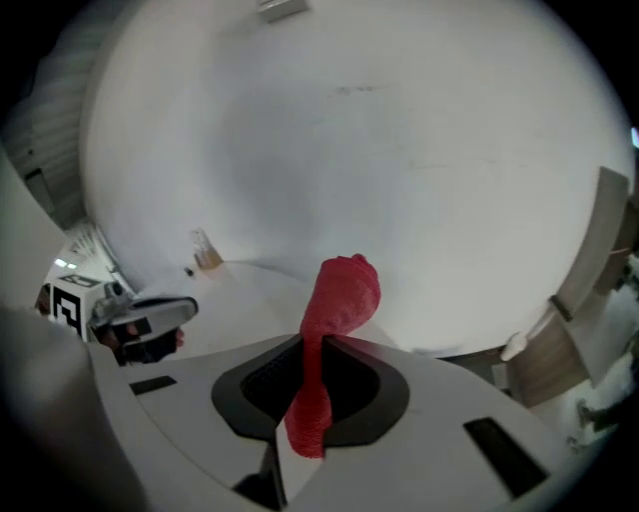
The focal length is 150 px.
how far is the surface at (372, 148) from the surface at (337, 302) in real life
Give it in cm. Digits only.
26.8
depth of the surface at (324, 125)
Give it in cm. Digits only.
21.8
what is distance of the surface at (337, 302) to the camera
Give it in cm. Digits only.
10.7
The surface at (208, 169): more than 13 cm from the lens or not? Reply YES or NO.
YES
